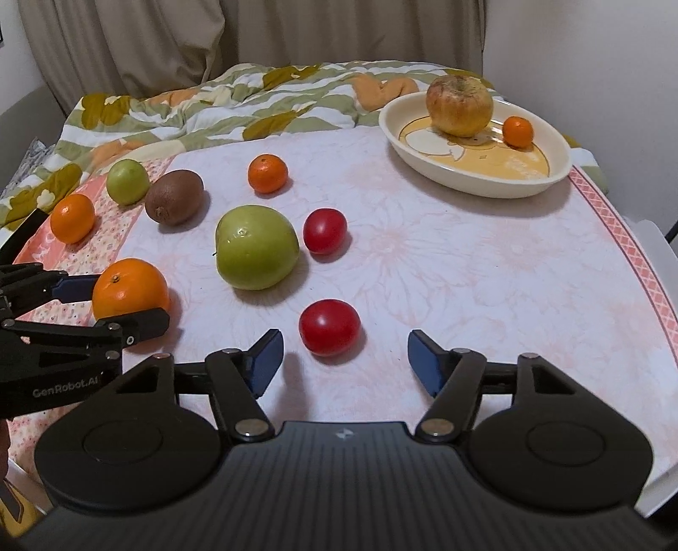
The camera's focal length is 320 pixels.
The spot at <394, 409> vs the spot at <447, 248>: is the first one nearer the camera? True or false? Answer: true
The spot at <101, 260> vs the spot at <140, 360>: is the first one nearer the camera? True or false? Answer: false
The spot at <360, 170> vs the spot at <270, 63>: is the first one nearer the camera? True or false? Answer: true
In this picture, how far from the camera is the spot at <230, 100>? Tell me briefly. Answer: The estimated depth of the spot at <230, 100> from the camera is 94.1cm.
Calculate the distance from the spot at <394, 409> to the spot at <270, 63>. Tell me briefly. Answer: distance from the spot at <394, 409> to the spot at <270, 63> is roughly 150.7cm
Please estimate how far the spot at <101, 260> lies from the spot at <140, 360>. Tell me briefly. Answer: The Euclidean distance from the spot at <101, 260> to the spot at <140, 360> measures 13.7cm.
